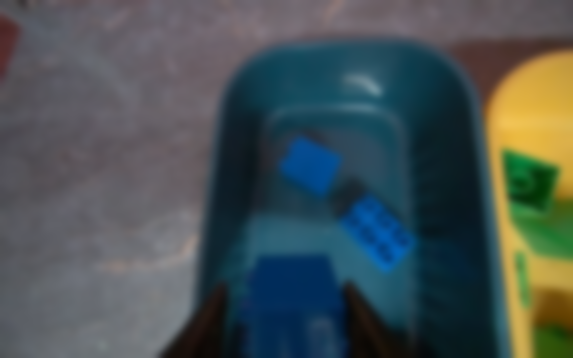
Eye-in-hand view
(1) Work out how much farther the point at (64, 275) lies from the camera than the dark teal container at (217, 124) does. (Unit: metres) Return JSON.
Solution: {"value_m": 0.067}
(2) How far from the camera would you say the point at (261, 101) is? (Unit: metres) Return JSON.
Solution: {"value_m": 0.179}
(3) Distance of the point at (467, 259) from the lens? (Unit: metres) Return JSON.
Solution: {"value_m": 0.116}
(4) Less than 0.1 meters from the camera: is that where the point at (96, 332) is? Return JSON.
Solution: {"value": false}
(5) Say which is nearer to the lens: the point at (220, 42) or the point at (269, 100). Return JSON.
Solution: {"value": "point at (269, 100)"}
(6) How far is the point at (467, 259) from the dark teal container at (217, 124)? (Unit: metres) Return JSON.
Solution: {"value_m": 0.172}
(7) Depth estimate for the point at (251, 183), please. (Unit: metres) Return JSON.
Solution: {"value_m": 0.185}
